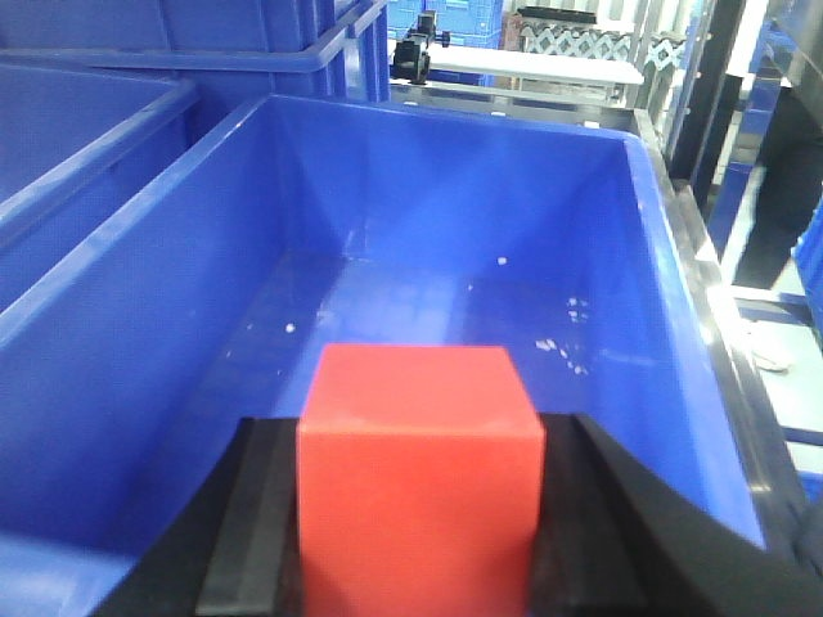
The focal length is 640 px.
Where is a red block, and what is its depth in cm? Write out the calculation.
Location: (421, 440)
Opposite edges: (298, 480), (540, 480)
Apparent span = 540 − 298 = 242 px
Actual span ≈ 3.3 cm
Depth = focal length × actual span ÷ apparent span = 640 × 3.3 ÷ 242 = 8.7 cm
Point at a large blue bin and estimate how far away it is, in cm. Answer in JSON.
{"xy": [273, 247], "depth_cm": 63.0}
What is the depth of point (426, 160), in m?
0.594
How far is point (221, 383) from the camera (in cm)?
51.0
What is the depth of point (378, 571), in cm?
9.3
